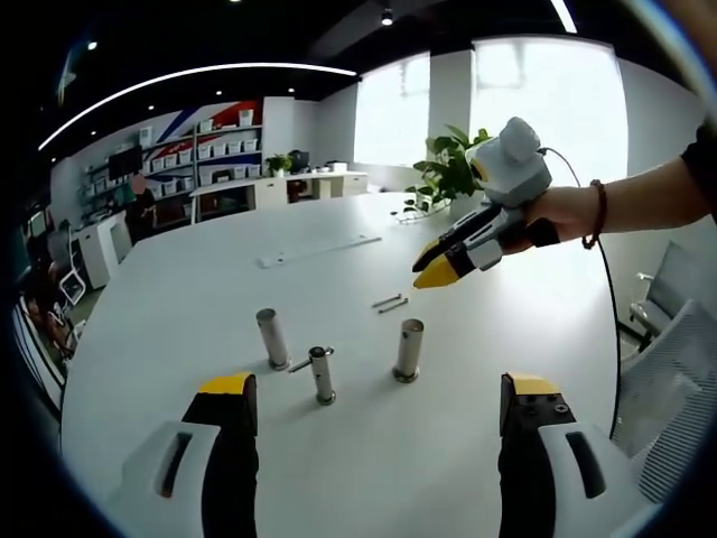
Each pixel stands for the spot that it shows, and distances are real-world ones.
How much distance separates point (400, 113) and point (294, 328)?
3.834 metres

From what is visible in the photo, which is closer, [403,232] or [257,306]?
[257,306]

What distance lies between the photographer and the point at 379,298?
1.158ft

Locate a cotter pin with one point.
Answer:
[300, 362]

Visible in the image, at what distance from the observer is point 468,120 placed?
2.149m

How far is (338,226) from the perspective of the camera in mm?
683

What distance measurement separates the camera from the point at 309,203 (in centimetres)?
101.4

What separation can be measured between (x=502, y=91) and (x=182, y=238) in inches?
119.42

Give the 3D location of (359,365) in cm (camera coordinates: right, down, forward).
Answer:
(-1.5, 9.7, 23.6)

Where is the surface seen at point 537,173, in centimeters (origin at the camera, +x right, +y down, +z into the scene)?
(14.8, -9.0, 16.4)

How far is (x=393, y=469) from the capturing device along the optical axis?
13.6 centimetres

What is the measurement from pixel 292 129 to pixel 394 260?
558.6cm

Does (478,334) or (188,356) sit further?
(478,334)

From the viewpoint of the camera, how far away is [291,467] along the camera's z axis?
129 mm

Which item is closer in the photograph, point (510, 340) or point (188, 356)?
point (188, 356)

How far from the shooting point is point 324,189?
3490mm

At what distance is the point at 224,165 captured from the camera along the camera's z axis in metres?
3.953

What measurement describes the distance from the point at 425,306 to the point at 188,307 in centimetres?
37.3
